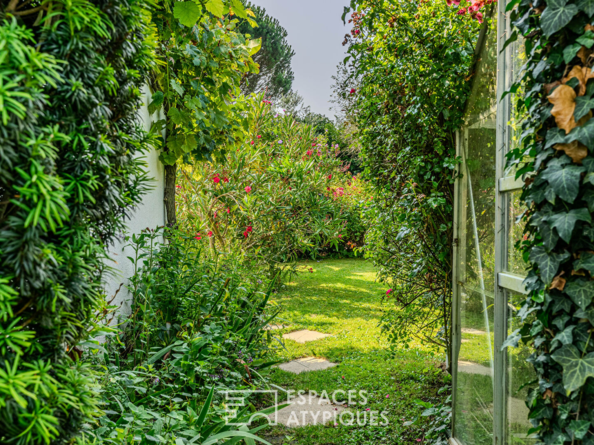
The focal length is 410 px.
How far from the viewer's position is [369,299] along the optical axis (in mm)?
7390

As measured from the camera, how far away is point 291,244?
5.77 m

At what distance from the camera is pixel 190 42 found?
3.01m

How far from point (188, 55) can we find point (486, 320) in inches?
97.5

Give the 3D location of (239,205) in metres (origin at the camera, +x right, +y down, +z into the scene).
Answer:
(-0.65, -0.19, 4.64)

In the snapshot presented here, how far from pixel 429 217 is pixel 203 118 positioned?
1.88 metres

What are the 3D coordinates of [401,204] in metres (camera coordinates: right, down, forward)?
(0.83, -0.15, 3.24)

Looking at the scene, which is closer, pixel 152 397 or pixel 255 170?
pixel 152 397

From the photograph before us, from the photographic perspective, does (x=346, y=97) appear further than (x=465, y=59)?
Yes

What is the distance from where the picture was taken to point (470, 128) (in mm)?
2570

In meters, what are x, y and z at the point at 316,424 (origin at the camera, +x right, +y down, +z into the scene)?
(0.15, 1.56, 3.14)

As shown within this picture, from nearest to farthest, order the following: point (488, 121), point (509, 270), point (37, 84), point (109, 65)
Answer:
point (37, 84) → point (109, 65) → point (509, 270) → point (488, 121)

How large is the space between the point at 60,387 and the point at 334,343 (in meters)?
4.43

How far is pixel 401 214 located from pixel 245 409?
74.4 inches

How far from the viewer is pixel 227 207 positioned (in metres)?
4.66

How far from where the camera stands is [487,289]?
2148mm

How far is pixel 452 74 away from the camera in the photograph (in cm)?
261

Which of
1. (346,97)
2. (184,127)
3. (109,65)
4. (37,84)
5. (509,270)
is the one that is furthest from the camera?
(346,97)

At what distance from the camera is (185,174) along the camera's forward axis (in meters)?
4.28

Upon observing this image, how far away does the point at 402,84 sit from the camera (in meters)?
3.20

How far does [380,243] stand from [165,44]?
2546mm

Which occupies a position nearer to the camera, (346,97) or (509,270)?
(509,270)

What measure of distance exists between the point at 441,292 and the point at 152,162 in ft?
8.71
